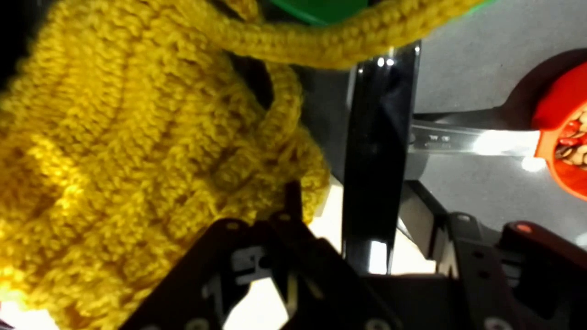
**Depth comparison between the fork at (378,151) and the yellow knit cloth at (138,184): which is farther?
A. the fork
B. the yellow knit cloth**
B

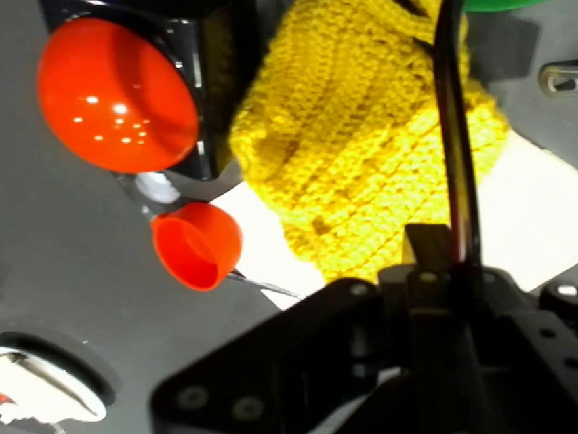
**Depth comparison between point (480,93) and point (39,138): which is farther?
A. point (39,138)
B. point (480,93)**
A

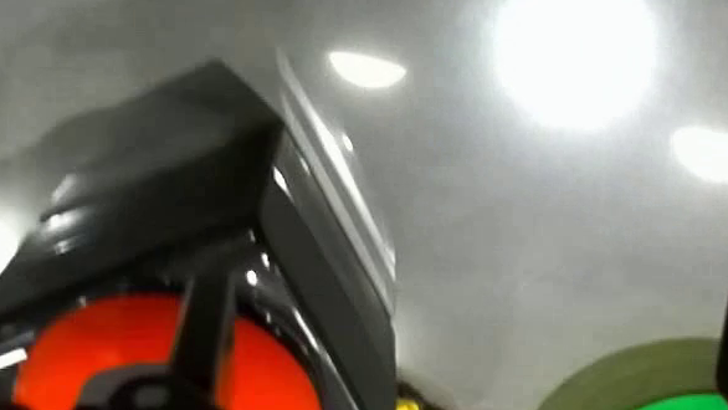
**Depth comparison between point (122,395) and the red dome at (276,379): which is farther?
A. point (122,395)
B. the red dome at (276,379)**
B

